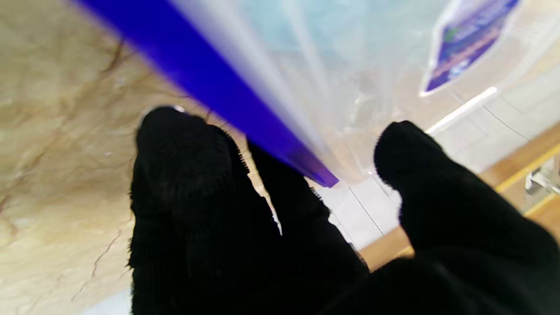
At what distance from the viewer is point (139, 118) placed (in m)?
0.13

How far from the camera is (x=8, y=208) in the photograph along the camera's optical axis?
13.6cm

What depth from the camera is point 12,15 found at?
75 millimetres

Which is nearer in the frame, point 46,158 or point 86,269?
point 46,158

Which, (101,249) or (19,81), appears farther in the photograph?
(101,249)

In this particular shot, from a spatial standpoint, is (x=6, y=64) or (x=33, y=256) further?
(x=33, y=256)

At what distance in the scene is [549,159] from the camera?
43.3 centimetres

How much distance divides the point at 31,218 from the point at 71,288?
0.17 m

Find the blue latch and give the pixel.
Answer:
(211, 74)

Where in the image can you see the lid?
(350, 56)

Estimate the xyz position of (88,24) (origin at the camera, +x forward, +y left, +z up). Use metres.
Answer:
(0.087, 0.071, 0.049)

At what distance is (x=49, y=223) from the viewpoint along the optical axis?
0.535ft

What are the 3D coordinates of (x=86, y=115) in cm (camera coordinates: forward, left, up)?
(11.4, 9.3, 2.0)

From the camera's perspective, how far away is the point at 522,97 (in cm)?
50.9

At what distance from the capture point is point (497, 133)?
0.47m

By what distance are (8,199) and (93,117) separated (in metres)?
0.07

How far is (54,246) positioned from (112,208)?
5.9cm

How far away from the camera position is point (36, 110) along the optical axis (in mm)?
102

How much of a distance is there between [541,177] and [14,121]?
26.28 inches
